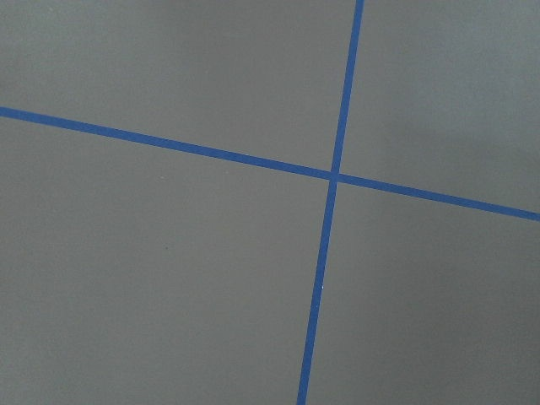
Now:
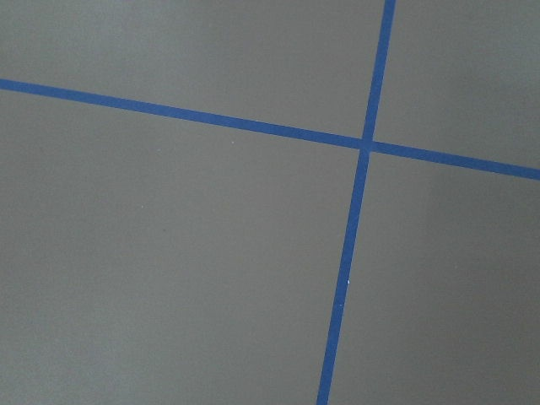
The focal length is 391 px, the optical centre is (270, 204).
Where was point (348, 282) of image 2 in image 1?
[322, 287]
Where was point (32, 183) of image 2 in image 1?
[38, 206]
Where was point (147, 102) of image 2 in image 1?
[150, 135]
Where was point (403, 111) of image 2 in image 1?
[361, 151]
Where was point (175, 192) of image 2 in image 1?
[176, 215]
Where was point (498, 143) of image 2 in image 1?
[429, 176]
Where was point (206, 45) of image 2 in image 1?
[203, 89]
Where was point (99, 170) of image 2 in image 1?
[105, 194]
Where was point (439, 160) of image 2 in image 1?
[388, 189]
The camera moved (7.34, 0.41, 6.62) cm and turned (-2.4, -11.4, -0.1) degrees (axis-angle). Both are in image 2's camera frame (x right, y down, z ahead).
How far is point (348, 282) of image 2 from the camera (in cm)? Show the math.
Same point in image 1: (322, 287)
Lens distortion: small
With the camera's turn undone = (322, 287) rotated by (2.4, 11.4, 0.1) degrees = (404, 274)
Shift in x = 404 − 348 = 56 px
Pixels from centre = 404 − 270 = 134 px
Depth = (focal length × move right − pixels from centre × move ahead) / shift = (391 × 7.34 − 134 × 6.62) / 56 = (2869.94 − 887.08) / 56 = 1982.86 / 56 = 35.4 cm
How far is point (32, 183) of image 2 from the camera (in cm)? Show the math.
Same point in image 1: (38, 206)
Lens distortion: small
With the camera's turn undone = (38, 206) rotated by (2.4, 11.4, 0.1) degrees = (133, 190)
Shift in x = 133 − 32 = 101 px
Pixels from centre = 133 − 270 = -137 px
Depth = (focal length × move right − pixels from centre × move ahead) / shift = (391 × 7.34 − (-137) × 6.62) / 101 = (2869.94 − (-906.94)) / 101 = 3776.88 / 101 = 37.4 cm
